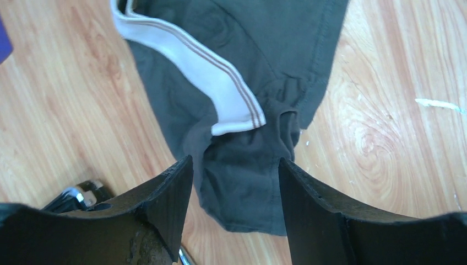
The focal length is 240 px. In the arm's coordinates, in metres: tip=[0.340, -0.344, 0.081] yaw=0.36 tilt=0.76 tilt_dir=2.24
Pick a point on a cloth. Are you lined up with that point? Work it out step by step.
Cloth: pixel (234, 105)
Going straight down, the gripper lands at: (255, 143)
Offset right in the image: about -0.018 m
Offset up in the image: about 0.034 m
Image right, in the arm's axes = (cos(yaw), sin(yaw)) = (cos(0.36), sin(0.36)) = (0.936, 0.352)
Image up, in the arm's axes = (-sin(yaw), cos(yaw)) = (-0.352, 0.936)
Move = offset right * image right + offset up * image up = -0.018 * (0.936, 0.352) + 0.034 * (-0.352, 0.936) = (-0.029, 0.025) m
Goal = tip + move = (0.340, -0.344) + (-0.029, 0.025) = (0.311, -0.319) m
Length of the move = sqrt((-0.029)^2 + 0.025^2) = 0.038 m
Lined up (within 0.02 m)? 0.038 >= 0.02, so no
